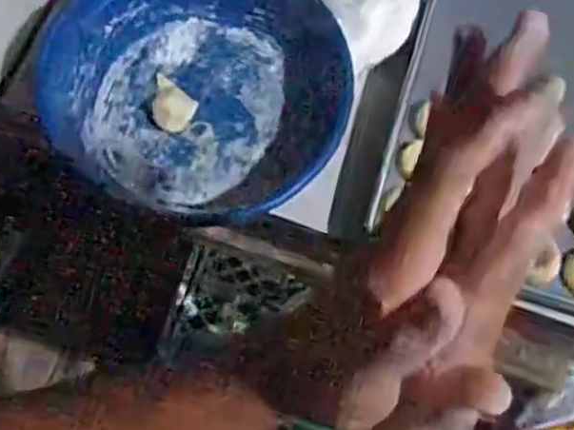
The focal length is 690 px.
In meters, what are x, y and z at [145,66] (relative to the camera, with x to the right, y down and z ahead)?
(-0.136, -0.142, 0.665)

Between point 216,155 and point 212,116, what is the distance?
0.125 feet

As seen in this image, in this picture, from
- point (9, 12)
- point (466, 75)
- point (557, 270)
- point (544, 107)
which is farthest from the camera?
point (9, 12)

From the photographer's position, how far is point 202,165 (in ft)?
2.109

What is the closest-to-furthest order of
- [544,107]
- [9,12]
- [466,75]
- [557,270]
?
[544,107], [466,75], [557,270], [9,12]

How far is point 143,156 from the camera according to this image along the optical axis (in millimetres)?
637

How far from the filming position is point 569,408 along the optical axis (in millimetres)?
759

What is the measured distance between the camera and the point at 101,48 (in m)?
0.639

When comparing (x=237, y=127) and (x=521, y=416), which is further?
(x=521, y=416)

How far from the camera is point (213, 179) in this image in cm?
64.0

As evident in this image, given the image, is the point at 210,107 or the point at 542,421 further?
the point at 542,421

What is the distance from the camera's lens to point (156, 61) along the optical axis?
668mm

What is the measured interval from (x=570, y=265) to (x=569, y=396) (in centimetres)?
21.8

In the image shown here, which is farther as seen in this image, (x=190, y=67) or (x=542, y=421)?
(x=542, y=421)

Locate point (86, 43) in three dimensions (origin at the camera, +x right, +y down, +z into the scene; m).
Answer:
(-0.180, -0.154, 0.624)

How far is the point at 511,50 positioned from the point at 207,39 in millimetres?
469

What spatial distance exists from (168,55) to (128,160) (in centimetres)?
11.3

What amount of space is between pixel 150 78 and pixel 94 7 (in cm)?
8.1

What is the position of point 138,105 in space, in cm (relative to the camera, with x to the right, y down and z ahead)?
(-14.1, -10.4, 66.1)

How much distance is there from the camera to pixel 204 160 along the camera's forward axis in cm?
64.4

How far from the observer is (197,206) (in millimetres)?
634

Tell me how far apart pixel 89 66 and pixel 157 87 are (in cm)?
6.3

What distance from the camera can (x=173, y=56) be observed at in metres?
0.672
